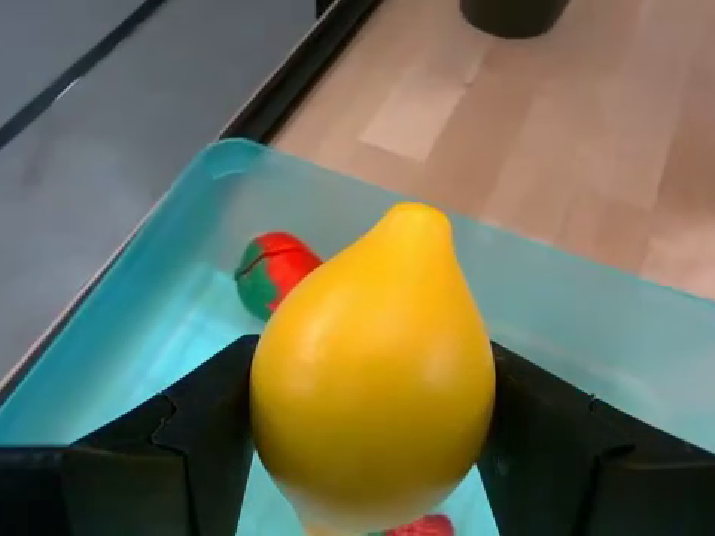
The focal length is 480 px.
**Estimate the camera's range to point (45, 137). [metres] Answer in JSON.**
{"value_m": 1.459}

**How far from the camera would you say the yellow lemon at pixel (373, 371) is (metres)? Answer in JSON.**
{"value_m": 0.074}

**Please tell me the depth of point (337, 265) as seen from the camera. [metres] Answer in JSON.**
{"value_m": 0.086}

**depth of point (323, 320)
[metres] Answer in JSON.**
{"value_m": 0.078}

